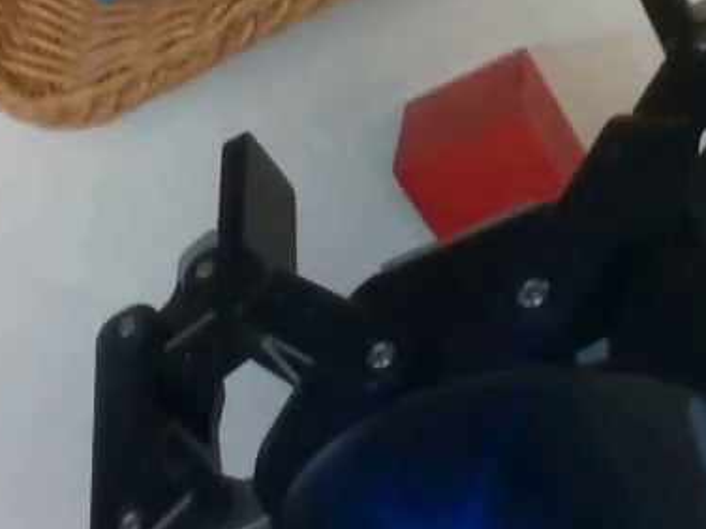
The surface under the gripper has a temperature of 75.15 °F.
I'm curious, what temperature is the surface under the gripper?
75.15 °F
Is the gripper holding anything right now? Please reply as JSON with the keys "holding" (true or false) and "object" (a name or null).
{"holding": false, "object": null}
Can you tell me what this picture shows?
A black robotic gripper is open above a pale surface, with a red block near it and part of a woven basket at the top left.
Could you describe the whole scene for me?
A black mechanical gripper with visible screws fills much of the lower and right parts of the view. A red block sits on a whitish surface beside it, partly hidden by the gripper. The edge of a tan wicker basket shows in the upper left corner.
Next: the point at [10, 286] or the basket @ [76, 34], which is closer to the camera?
The basket @ [76, 34]
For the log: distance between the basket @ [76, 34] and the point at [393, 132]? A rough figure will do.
122 millimeters
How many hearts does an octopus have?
An octopus has three hearts.
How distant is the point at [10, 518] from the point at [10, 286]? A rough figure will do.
161 millimeters
